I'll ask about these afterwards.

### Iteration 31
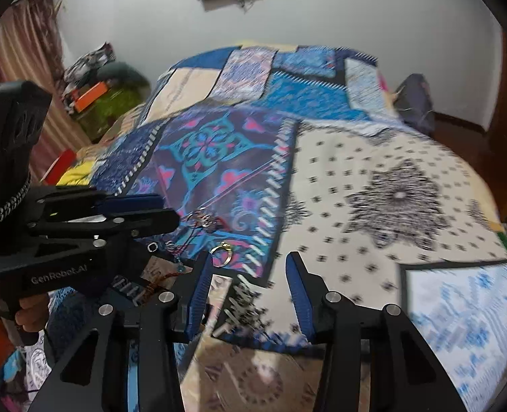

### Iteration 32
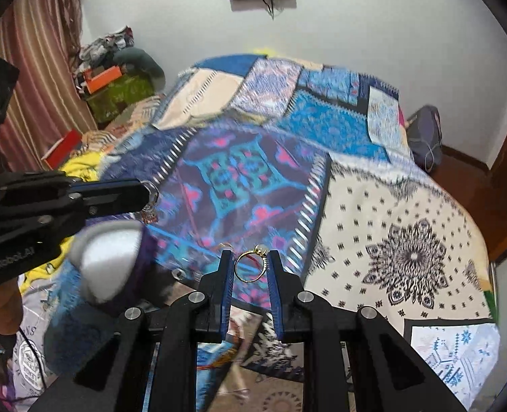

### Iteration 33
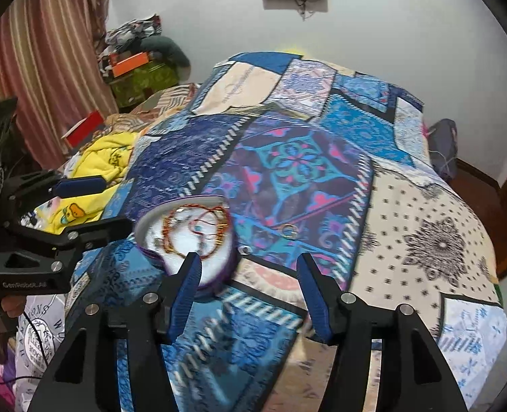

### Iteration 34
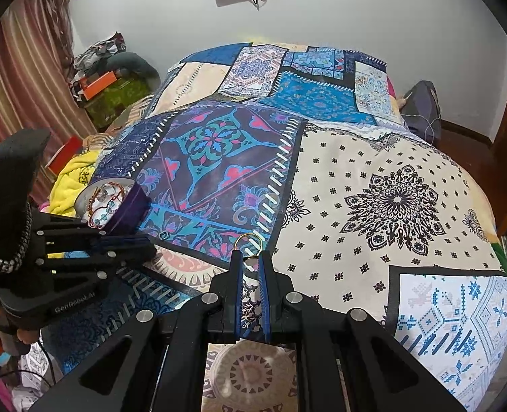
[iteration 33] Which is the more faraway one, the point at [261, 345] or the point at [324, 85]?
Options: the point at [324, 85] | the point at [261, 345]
the point at [324, 85]
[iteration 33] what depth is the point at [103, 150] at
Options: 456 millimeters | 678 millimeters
456 millimeters
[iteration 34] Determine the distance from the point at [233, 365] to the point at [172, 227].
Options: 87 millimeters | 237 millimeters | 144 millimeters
144 millimeters
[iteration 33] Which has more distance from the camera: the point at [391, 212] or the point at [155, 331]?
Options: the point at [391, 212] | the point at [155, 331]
the point at [391, 212]
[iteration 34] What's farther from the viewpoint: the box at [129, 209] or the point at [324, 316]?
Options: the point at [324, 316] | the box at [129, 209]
the box at [129, 209]
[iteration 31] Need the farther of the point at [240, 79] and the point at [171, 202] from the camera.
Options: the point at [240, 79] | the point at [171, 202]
the point at [240, 79]
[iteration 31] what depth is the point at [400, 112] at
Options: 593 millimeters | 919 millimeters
919 millimeters
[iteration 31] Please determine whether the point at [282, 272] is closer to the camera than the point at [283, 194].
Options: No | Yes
Yes
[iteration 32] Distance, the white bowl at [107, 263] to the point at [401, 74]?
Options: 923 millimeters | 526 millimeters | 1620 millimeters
1620 millimeters
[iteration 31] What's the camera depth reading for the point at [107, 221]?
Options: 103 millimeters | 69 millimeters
103 millimeters
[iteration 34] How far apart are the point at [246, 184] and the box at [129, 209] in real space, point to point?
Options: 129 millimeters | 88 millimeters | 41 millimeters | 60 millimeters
129 millimeters
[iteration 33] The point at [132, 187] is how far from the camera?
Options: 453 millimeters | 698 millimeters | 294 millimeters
294 millimeters
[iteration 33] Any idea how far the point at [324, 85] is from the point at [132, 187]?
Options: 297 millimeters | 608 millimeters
608 millimeters
